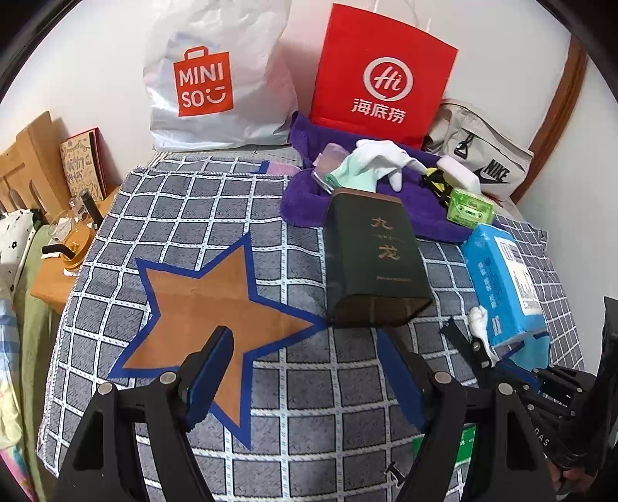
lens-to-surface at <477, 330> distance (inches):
8
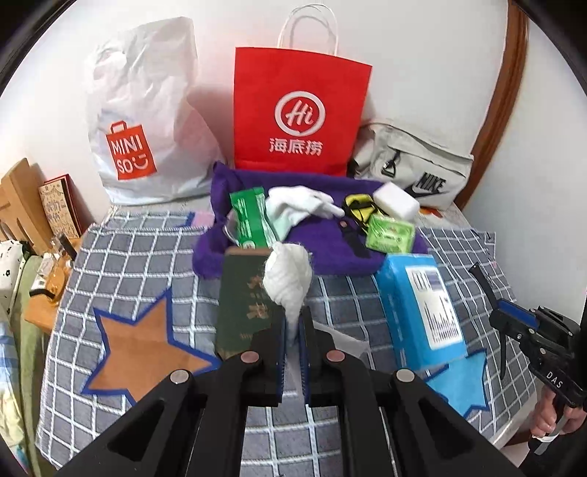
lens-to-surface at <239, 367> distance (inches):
3
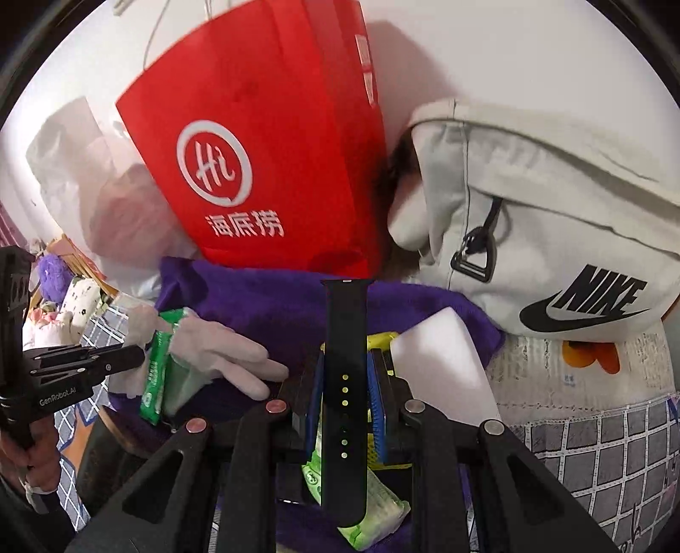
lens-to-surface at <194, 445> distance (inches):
2
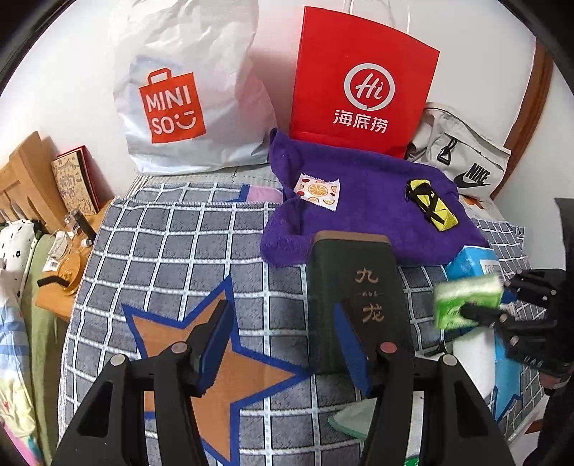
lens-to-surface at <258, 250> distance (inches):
10
